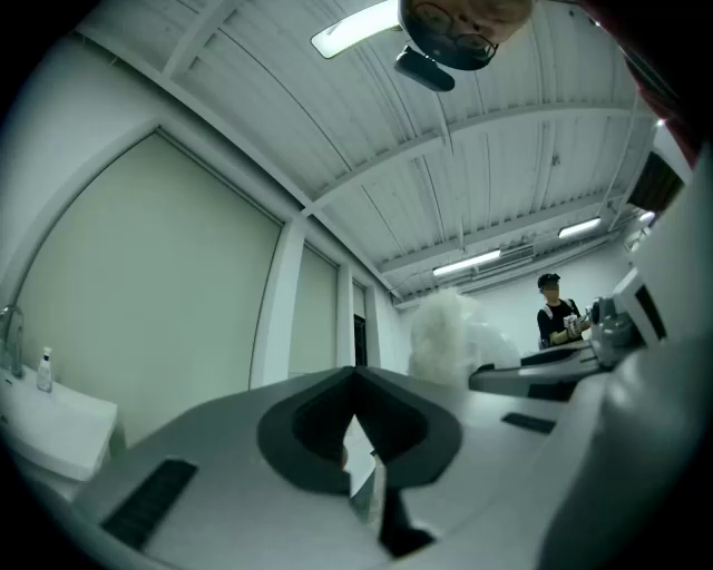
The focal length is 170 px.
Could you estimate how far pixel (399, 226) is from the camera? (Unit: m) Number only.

2.157

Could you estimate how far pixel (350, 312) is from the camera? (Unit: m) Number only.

2.019

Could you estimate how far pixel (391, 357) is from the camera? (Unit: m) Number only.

2.767

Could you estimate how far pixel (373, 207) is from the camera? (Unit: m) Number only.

1.878

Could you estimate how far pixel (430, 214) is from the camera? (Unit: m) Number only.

1.979

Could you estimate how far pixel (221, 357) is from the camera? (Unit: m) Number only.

0.818

